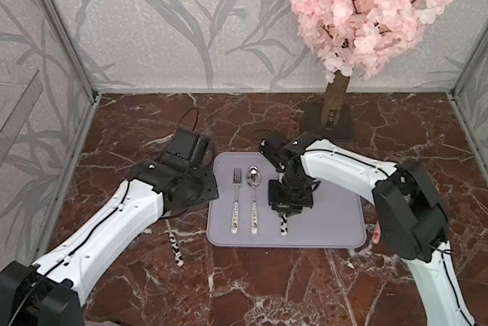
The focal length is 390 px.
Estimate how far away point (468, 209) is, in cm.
97.6
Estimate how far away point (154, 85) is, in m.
1.261
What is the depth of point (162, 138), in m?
1.119
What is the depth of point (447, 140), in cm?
111.6
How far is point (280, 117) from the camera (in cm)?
117.2
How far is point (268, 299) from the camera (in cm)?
83.7
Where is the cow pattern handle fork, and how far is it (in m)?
(179, 261), 0.874 m
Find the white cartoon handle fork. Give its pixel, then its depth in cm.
(238, 175), 102.9 cm
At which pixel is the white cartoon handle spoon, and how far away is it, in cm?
(253, 174), 100.9 cm
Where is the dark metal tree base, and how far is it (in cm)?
(312, 115), 117.3 cm
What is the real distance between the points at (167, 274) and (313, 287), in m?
0.329
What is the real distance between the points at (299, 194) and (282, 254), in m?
0.166
